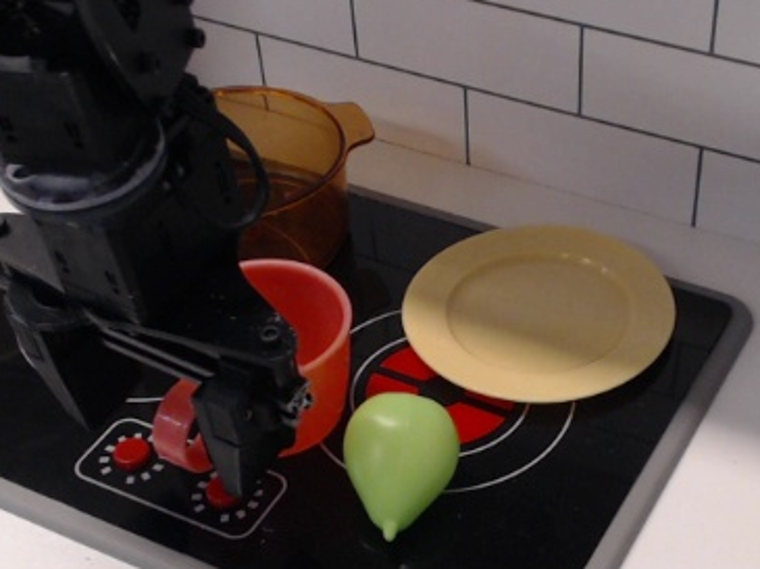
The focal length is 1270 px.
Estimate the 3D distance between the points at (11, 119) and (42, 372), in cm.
10.6
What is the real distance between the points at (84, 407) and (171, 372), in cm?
4.6
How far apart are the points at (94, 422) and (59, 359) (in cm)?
3.2
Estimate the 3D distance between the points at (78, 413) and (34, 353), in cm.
2.8
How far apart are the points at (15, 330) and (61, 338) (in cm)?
1.3
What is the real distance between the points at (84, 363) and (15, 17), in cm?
12.1
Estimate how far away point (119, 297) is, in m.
0.32
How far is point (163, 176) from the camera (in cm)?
29.2
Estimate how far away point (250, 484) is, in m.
0.36
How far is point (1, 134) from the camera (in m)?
0.28
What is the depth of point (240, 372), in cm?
32.8
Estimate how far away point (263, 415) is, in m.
0.34
